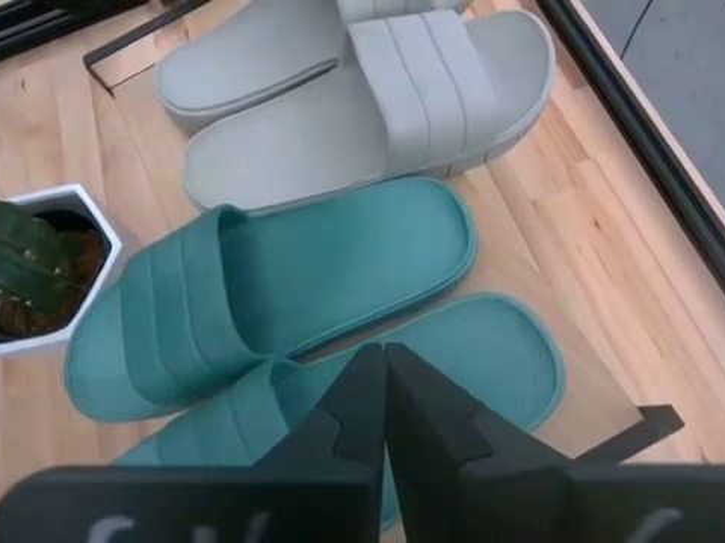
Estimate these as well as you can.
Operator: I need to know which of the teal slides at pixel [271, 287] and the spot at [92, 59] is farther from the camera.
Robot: the spot at [92, 59]
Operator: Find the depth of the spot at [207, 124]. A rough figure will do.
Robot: 0.34 meters
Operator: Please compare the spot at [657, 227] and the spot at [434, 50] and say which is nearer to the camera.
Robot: the spot at [434, 50]
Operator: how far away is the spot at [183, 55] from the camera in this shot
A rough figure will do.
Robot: 0.35 meters
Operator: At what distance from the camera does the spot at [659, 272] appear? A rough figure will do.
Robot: 0.44 meters
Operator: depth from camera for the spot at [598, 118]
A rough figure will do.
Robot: 0.49 meters
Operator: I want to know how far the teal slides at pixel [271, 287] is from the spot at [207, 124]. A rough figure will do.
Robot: 0.13 meters
